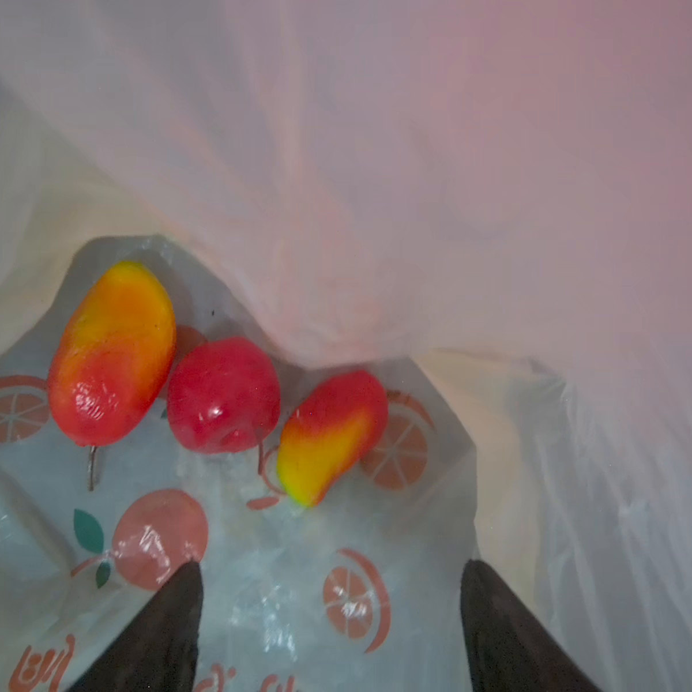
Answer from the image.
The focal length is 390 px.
[request] How wide must the gripper open to fit around the red fruit?
[reply] 0.060 m
[request] Can you tell how far the red fruit is from the camera?
[reply] 0.200 m
